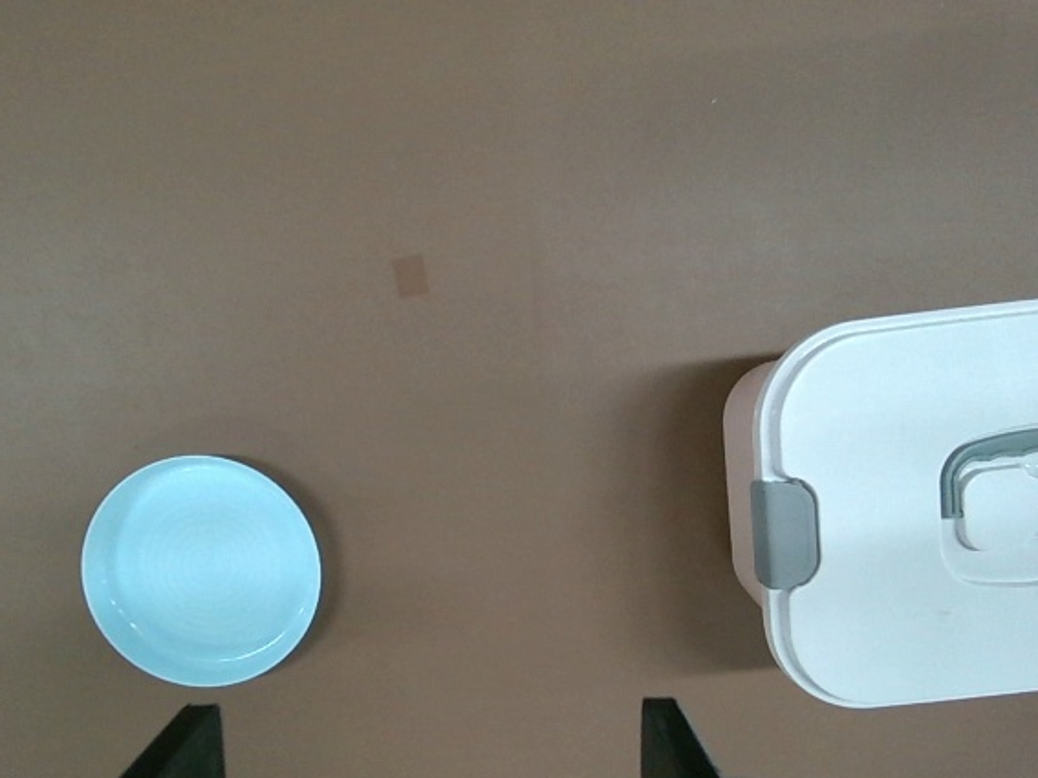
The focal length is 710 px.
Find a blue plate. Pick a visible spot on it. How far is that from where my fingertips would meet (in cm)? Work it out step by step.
Where the fingertips would meet: pixel (437, 715), depth ≈ 16.4 cm
Blue plate: pixel (202, 566), depth ≈ 56.6 cm
Forward = object depth − fingertip depth = 56.6 − 16.4 = 40.2 cm
Right of the fingertips ≈ -21.3 cm
Down from the fingertips ≈ 3.3 cm
Distance = √(forward² + right² + down²) = √(40.2² + (-21.3)² + 3.3²) = 45.6 cm
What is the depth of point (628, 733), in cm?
58.7
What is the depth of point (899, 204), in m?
0.542
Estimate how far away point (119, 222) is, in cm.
53.8
